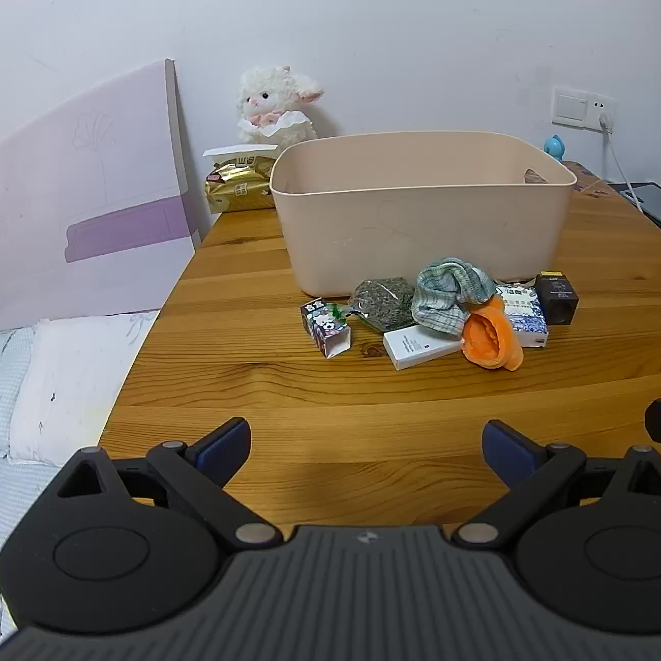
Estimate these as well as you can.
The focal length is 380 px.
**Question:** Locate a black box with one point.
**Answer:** (558, 298)

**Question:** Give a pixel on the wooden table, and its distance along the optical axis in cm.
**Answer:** (317, 407), 29.0 cm

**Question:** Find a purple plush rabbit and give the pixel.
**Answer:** This image doesn't seem to have a purple plush rabbit in it.

